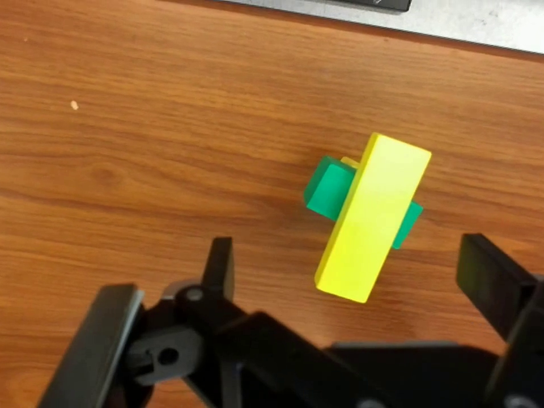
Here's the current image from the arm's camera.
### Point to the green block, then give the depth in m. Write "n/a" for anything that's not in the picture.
<331, 190>, 0.231m

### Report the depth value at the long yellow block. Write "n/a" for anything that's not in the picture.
Approximately 0.214m.

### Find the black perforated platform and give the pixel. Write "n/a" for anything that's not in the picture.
n/a

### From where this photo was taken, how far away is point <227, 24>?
Approximately 0.265m.

